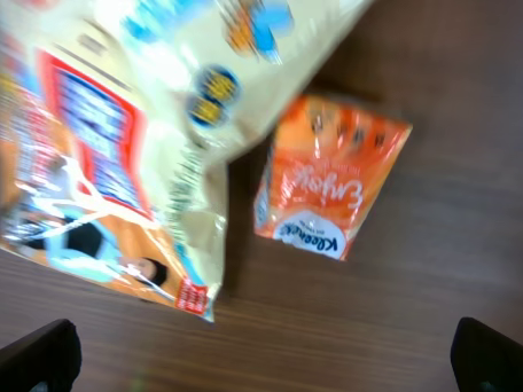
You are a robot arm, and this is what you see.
Q1. Width across the orange packet, please.
1. 4.9 centimeters 2. 2.3 centimeters 3. 1.1 centimeters
A1. 1

Q2. Could you estimate how far the orange packet is from the camera?
1. 1.6 centimeters 2. 15.2 centimeters 3. 7.1 centimeters 4. 3.3 centimeters
A2. 2

